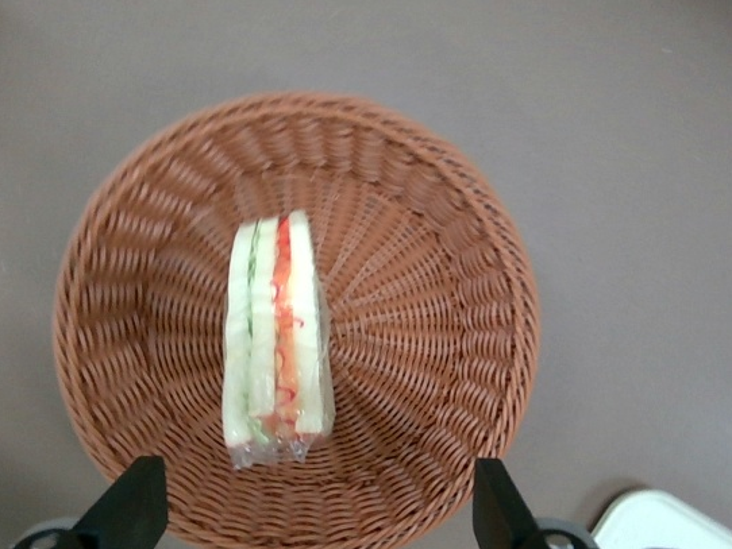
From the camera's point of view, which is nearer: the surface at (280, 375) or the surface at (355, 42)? the surface at (280, 375)
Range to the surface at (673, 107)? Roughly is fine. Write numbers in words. thirty-seven centimetres
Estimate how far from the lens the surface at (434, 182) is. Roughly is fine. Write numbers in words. thirty-three centimetres
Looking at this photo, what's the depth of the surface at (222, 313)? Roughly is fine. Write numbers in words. thirty-five centimetres
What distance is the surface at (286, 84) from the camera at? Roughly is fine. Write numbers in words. thirty-six centimetres
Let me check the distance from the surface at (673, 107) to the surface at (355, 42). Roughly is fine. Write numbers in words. twenty-three centimetres
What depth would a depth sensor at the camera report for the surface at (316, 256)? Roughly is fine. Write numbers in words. thirty-five centimetres
